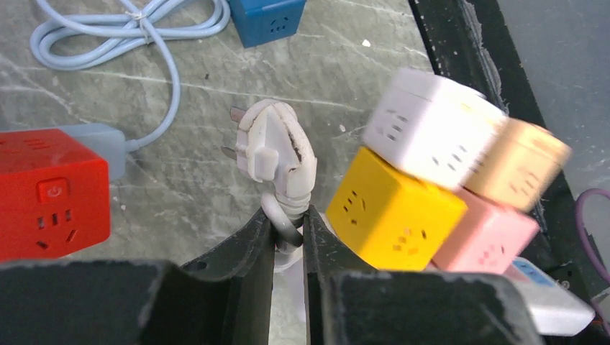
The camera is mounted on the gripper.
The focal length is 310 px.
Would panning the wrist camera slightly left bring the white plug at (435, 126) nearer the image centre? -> no
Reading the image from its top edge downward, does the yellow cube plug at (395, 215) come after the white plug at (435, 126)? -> yes
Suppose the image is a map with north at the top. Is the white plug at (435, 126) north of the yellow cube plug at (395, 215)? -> yes
